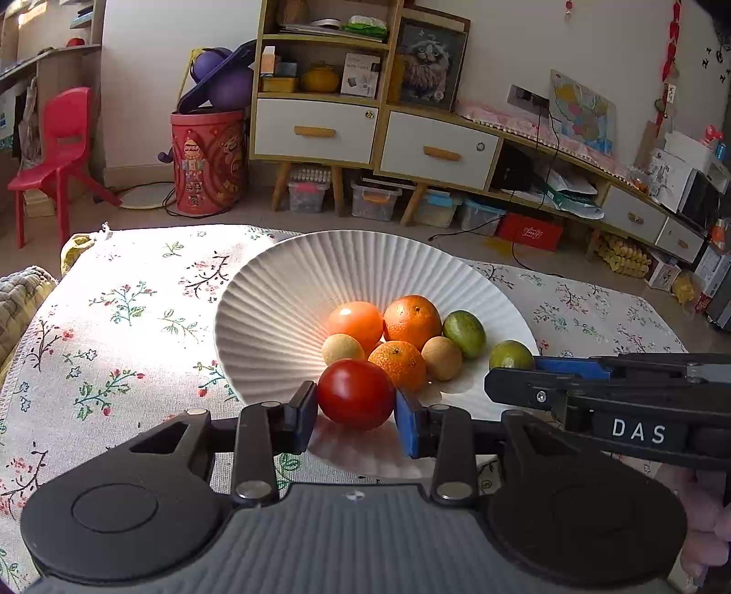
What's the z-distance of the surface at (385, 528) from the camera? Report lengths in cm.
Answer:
The surface at (385, 528) sits about 5.1cm away.
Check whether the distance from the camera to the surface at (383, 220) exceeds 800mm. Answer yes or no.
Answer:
yes
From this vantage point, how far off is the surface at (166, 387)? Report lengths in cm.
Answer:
18.4cm from the camera.
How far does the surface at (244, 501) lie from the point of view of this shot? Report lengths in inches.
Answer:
Maybe 2.3in.
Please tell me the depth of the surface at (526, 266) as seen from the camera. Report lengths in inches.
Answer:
It's about 43.1in away.
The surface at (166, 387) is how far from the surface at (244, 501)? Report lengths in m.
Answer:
About 0.158m apart.
